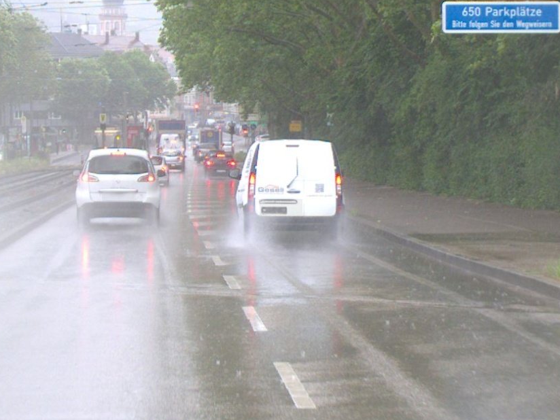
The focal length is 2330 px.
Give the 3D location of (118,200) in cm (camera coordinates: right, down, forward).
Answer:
(-335, -20, 4833)

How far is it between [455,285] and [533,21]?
452 cm

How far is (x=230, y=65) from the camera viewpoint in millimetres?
38821

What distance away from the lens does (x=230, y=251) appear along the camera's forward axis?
38875 mm

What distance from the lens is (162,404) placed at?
14.1 metres

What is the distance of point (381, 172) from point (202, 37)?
3.73 m

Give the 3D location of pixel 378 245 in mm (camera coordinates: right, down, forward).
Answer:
(1650, 589, 38901)

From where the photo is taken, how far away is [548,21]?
3854 cm

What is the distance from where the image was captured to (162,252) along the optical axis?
48.3m

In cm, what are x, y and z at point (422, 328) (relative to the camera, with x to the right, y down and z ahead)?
(237, 196, 3888)

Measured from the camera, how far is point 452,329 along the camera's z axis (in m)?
38.9

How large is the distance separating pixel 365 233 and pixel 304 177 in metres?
1.61

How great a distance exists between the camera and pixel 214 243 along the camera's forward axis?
3889cm

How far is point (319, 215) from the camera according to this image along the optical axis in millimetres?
39637

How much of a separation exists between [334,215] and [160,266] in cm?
950

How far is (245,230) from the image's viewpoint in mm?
38956
